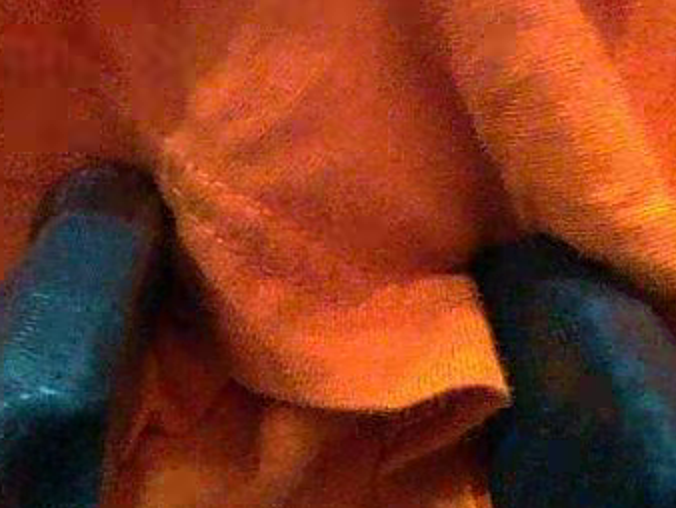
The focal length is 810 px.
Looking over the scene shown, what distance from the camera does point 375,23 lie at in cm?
7.4

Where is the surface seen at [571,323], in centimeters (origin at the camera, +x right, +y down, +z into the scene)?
(2.0, 0.6, 7.3)

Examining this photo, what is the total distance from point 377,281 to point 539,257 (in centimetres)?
1.5

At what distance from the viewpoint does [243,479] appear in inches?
3.54

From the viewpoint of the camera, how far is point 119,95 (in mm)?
77

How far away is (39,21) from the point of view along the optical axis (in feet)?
0.24

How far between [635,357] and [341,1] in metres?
0.04

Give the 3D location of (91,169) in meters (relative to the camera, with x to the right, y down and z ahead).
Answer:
(-0.025, -0.009, 0.079)

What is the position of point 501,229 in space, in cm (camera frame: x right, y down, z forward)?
(1.6, -0.3, 8.3)

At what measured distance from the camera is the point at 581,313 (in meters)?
0.07

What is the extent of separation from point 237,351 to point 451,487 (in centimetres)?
2.7

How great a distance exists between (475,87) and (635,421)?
32 millimetres

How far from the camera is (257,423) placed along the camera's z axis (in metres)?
0.09

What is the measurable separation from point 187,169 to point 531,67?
3.4 cm

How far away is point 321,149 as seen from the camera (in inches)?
3.05

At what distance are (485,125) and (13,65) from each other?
45 millimetres

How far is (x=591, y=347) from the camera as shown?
0.234ft

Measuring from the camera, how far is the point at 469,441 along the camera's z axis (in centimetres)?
8.4
